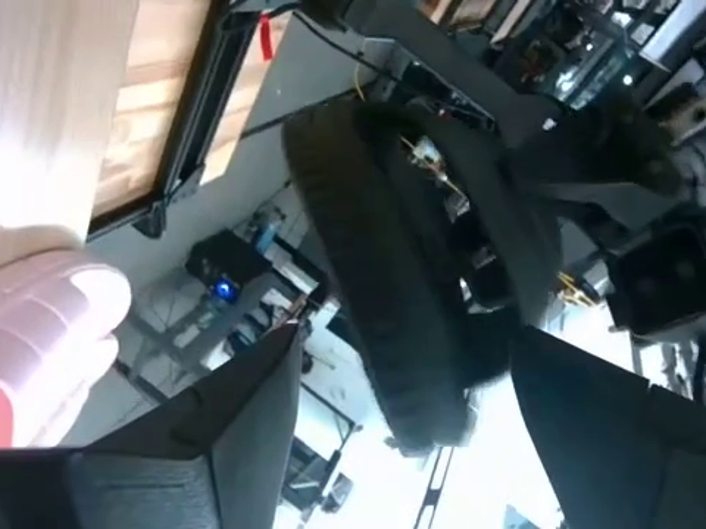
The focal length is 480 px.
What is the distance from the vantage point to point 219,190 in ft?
10.293

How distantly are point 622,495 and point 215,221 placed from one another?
3.514m

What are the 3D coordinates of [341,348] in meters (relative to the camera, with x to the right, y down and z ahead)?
(-0.096, 0.767, 4.394)

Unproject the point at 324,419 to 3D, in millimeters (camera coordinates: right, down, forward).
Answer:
(-257, 1413, 4404)

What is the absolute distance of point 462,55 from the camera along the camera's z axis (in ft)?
1.648

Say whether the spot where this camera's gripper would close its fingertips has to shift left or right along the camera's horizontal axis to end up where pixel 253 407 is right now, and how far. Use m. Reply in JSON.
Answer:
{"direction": "left", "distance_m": 0.030}

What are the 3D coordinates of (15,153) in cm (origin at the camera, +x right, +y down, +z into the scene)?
(-15.6, -5.1, 22.7)

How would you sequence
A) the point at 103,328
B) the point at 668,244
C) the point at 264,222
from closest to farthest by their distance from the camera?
the point at 668,244 < the point at 103,328 < the point at 264,222

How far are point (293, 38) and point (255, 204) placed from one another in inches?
62.32

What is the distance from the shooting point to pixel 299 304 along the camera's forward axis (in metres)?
4.032

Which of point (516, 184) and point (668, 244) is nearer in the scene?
point (516, 184)

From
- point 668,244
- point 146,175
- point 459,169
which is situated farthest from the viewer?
point 146,175

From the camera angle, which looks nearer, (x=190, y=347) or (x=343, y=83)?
(x=190, y=347)

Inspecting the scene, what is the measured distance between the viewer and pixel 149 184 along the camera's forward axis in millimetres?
655

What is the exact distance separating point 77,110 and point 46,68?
3.3 cm

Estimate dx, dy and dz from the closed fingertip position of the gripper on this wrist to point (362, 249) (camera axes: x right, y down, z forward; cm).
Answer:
(-1.1, -2.3, 3.4)

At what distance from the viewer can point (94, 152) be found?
0.895ft

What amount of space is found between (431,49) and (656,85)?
329 millimetres

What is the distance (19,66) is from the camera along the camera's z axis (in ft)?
0.650

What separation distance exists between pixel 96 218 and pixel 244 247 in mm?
3141

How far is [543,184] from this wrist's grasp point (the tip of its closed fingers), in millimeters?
106

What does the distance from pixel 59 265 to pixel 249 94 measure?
0.510 meters

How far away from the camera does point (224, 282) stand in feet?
11.461

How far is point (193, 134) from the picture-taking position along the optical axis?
631mm

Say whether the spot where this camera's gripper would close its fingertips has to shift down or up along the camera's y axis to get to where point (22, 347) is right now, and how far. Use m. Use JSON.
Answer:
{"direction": "down", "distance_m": 0.024}

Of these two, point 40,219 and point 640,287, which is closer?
point 640,287

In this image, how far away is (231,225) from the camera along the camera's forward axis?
3799mm
